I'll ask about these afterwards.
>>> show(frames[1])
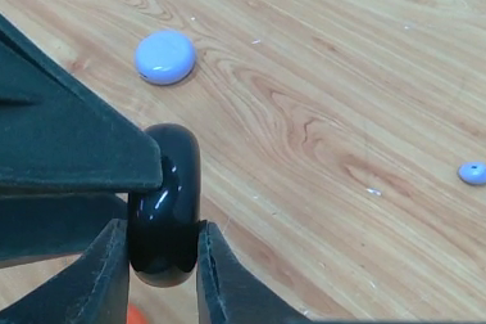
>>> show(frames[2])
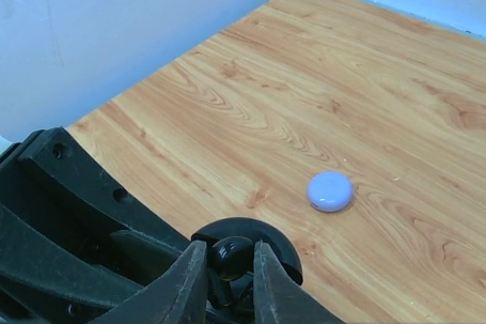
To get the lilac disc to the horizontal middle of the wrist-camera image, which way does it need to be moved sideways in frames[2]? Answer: left
